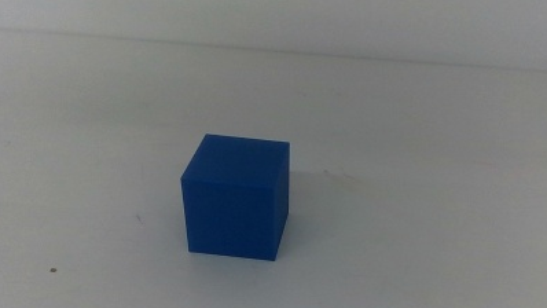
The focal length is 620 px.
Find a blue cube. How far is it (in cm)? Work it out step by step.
Position in the image: (235, 197)
Edge pixels: (228, 255), (240, 138)
Span in the image = √((240 − 228)² + (255 − 138)²) = 118 px
Physical span ≈ 7.0 cm
Distance = focal length × physical span / span in the image = 620 × 7.0 / 118 = 36.8 cm
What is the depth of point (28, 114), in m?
0.487
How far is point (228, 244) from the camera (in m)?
0.363
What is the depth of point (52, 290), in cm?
33.6
